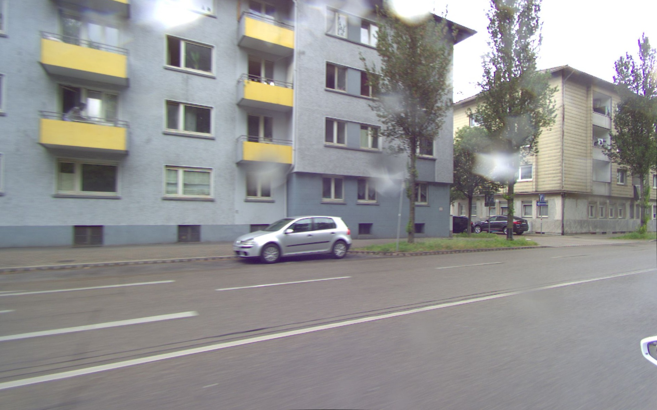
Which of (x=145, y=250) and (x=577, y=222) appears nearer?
(x=145, y=250)

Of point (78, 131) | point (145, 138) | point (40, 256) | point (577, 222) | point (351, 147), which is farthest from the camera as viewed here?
point (577, 222)

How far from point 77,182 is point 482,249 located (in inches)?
666

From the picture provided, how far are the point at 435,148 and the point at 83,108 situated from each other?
57.9 ft

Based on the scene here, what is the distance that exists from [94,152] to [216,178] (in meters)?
4.65

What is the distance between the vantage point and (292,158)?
16.0 meters

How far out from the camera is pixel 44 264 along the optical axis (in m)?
9.09

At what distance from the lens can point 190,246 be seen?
42.8 ft

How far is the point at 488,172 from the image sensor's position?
922 inches

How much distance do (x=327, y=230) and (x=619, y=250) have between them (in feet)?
42.3

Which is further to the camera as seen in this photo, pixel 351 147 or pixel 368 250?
pixel 351 147

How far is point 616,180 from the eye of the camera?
32.3 m

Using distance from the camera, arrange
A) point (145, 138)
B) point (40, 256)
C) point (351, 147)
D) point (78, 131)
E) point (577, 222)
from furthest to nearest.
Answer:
point (577, 222) > point (351, 147) > point (145, 138) > point (78, 131) > point (40, 256)

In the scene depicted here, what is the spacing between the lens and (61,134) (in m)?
11.9

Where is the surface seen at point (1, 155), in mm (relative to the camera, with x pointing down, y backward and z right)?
(-1747, -11905, -11625)

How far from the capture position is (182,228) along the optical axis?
586 inches

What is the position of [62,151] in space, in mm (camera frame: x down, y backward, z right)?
(-2025, -12712, -10137)

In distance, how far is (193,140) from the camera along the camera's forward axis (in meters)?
15.0

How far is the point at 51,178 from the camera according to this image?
1254cm

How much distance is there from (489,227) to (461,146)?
34.8 ft

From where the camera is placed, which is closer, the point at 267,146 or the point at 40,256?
the point at 40,256

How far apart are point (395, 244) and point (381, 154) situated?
6.57 meters

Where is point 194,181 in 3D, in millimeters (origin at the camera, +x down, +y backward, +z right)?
(-1146, -15192, -6172)
